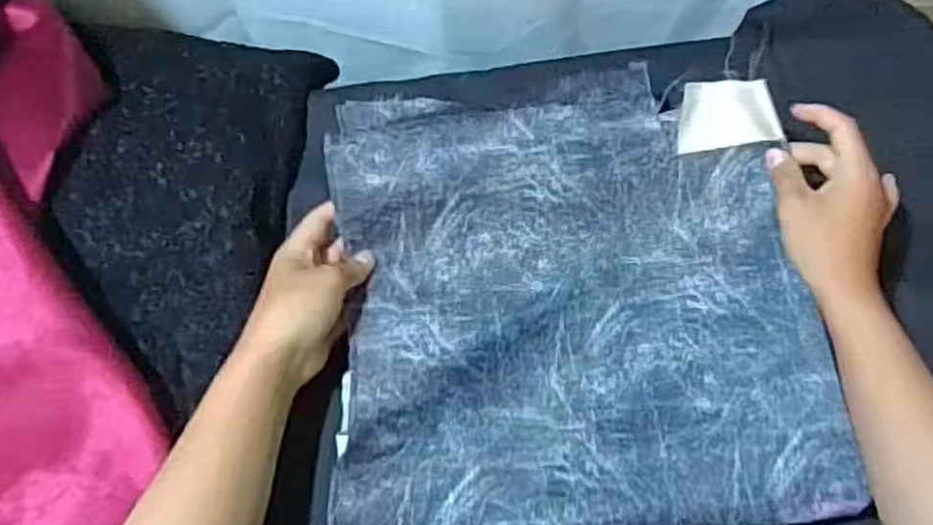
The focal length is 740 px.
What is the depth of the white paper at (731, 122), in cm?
50.8
